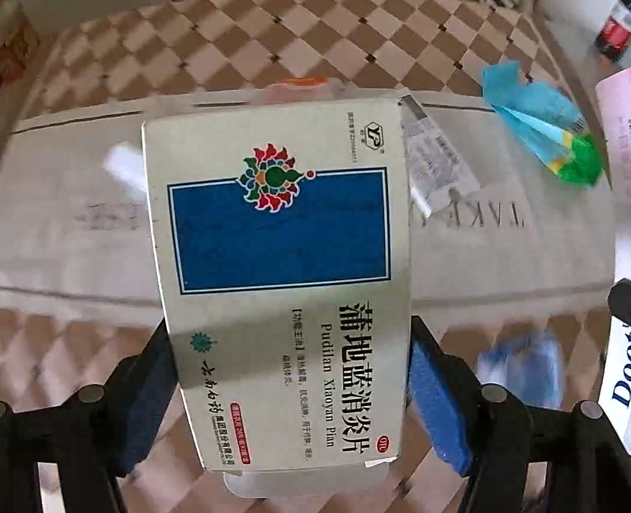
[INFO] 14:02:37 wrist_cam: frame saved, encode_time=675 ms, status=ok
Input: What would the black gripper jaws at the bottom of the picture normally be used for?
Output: They are normally used for grasping and holding objects.
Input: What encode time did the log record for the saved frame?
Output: The log recorded an encode time of 675 ms.
Input: Distance from camera to point column 161, row 484: does it exceed 50 centimetres?
Output: No
Input: Of point column 401, row 378 and point column 47, row 328, which has the smaller depth?
Output: Of point column 401, row 378 and point column 47, row 328, the shallower in depth is point column 401, row 378.
Input: Estimate depth: the white medicine box at column 283, row 260. Round it.
Output: The camera is separated from the white medicine box at column 283, row 260 by 9 centimetres.
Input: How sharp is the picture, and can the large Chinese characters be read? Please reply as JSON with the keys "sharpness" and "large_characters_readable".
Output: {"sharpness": "somewhat soft", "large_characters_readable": true}
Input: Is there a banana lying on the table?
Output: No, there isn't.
Input: From this vantage point, how far off is the spot at column 437, row 160? Round it.
Output: The spot at column 437, row 160 sits 37 centimetres from the camera.
